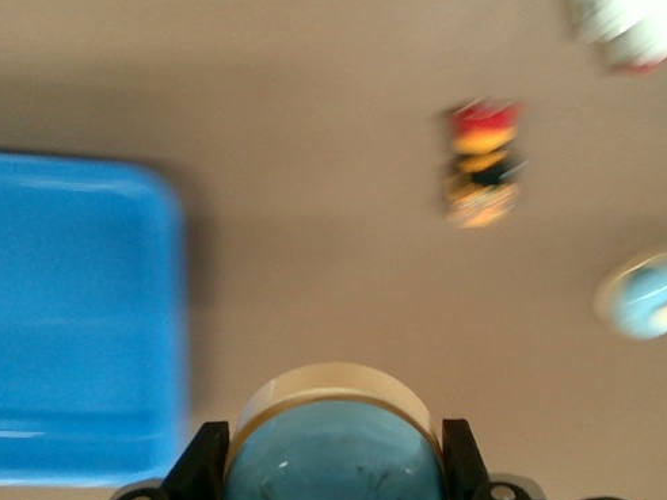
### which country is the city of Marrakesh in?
Morocco

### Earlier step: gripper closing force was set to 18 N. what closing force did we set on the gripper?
18 N

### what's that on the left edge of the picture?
A shiny blue tray with rounded corners, partly cut off by the frame.

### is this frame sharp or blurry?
Blurry, looks like motion blur

### How far into the scene is the point located at x=481, y=165, counting from the camera?
About 34.2cm

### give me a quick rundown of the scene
Looking at a plain brownish-beige surface with a blue tray on the left and a few small items on the right, including a red, yellow and black one. A round light-blue object with a beige rim sits between two black gripper fingers at the bottom. Some items are cut off by the frame edges.

### From the camera, how far is pixel x=225, y=462?
About 15.1cm

